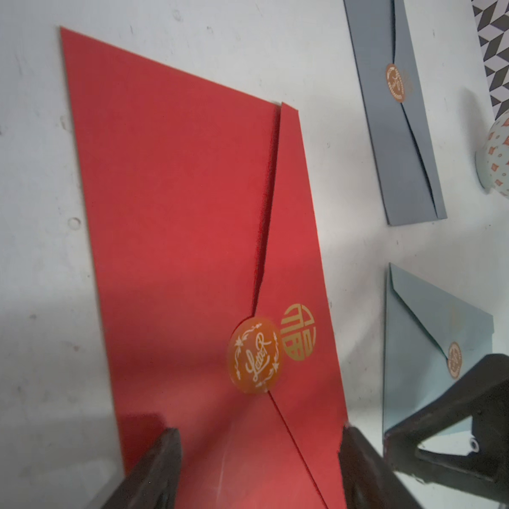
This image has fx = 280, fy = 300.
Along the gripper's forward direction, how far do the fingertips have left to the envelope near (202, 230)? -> Around 0.051 m
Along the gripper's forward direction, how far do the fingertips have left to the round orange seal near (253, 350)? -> Around 0.037 m
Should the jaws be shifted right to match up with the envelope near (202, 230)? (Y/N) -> N
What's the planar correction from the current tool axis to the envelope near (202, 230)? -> 0.018 m to the left, 0.049 m up
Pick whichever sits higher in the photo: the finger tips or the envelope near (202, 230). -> The envelope near (202, 230)
